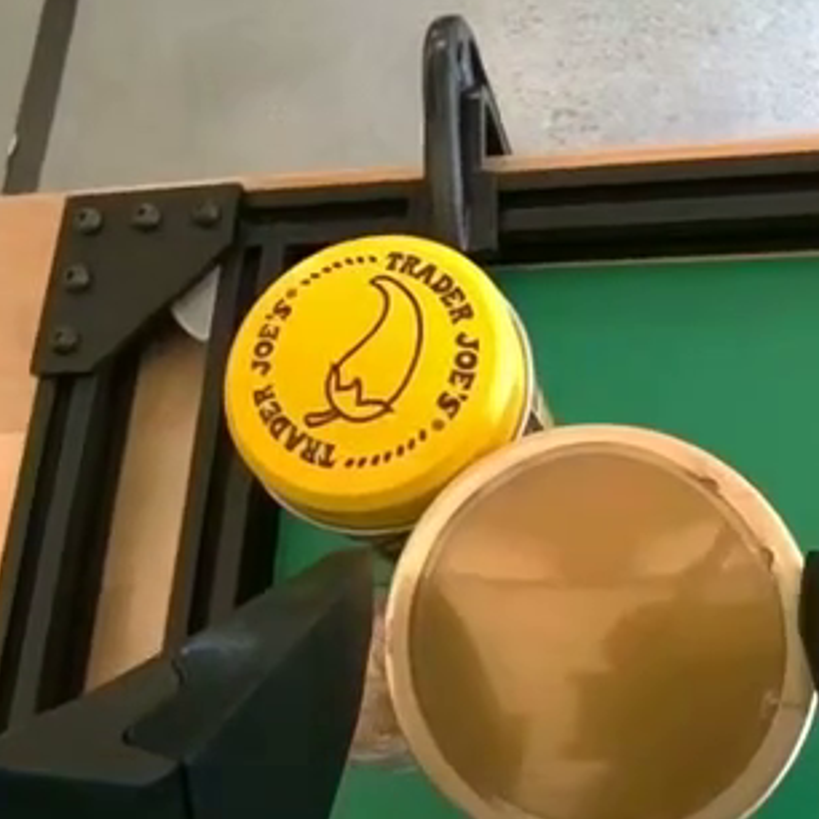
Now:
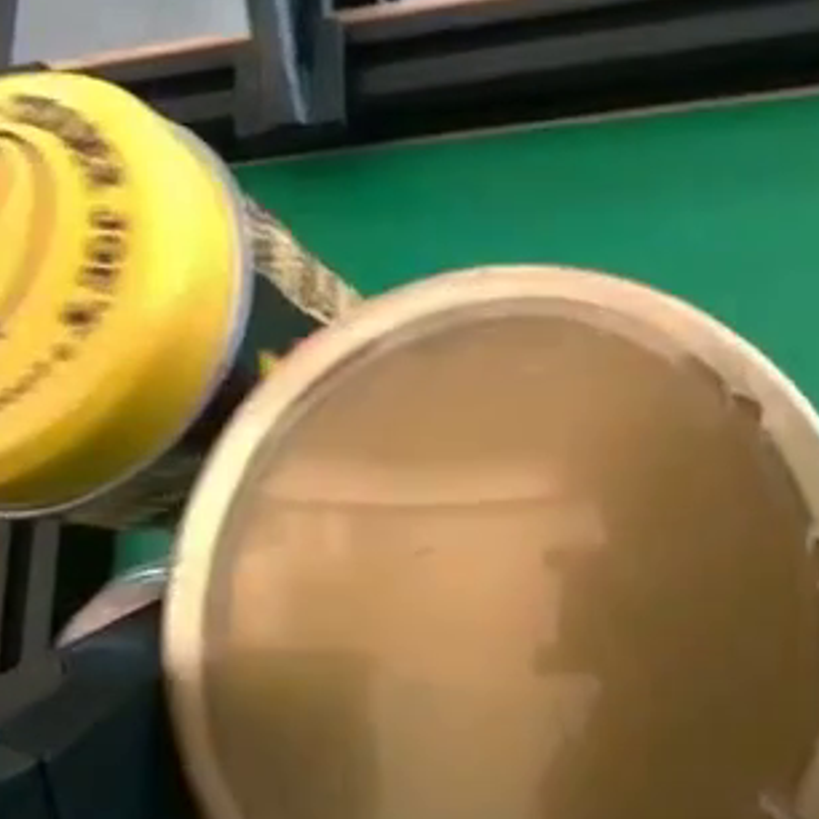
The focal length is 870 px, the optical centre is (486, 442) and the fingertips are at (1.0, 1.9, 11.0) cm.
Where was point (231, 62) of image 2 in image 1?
[404, 196]
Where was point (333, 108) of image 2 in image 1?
[486, 239]
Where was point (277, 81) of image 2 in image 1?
[446, 216]
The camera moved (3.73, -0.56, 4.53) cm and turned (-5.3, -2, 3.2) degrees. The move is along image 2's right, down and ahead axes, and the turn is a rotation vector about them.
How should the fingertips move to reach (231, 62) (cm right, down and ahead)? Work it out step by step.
Same point in image 1: (404, 196)
Lens distortion: small
Corrected for the turn = (404, 196) rotated by (5.3, 2, -3.2) degrees = (416, 112)
Parallax in x = 416 - 231 = 185 px
Pixels from centre = 416 - 486 = -70 px
Depth = (focal length × move right - pixels from centre × move ahead) / parallax = (870 × 3.73 - (-70) × 4.53) / 185 = (3245.1 - (-317.1)) / 185 = 3562.2 / 185 = 19.3 cm
Right of the camera = (x - centre x) × depth / focal length = (231 - 486) × 19.3 / 870 = -5.7 cm
Down from the camera = (y - centre y) × depth / focal length = (62 - 442) × 19.3 / 870 = -8.4 cm
Offset = (right, down, depth) - fingertips = (-5.7, -8.4, 19.3) - (1.0, 1.9, 11.0) = (-6.7, -10.3, 8.3) cm
Would closing now pinch that exact spot? no
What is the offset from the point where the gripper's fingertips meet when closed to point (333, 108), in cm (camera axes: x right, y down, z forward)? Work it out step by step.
Same point in image 1: (486, 239)
Lens distortion: small
Corrected for the turn = (486, 239) rotated by (5.3, 2, -3.2) degrees = (503, 151)
Parallax in x = 503 - 333 = 170 px
Pixels from centre = 503 - 486 = 17 px
Depth = (focal length × move right - pixels from centre × move ahead) / parallax = (870 × 3.73 - 17 × 4.53) / 170 = (3245.1 - 77.01) / 170 = 3168.09 / 170 = 18.6 cm
Right of the camera = (x - centre x) × depth / focal length = (333 - 486) × 18.6 / 870 = -3.3 cm
Down from the camera = (y - centre y) × depth / focal length = (108 - 442) × 18.6 / 870 = -7.1 cm
Offset = (right, down, depth) - fingertips = (-3.3, -7.1, 18.6) - (1.0, 1.9, 11.0) = (-4.3, -9.0, 7.6) cm
Would closing now pinch that exact spot? no
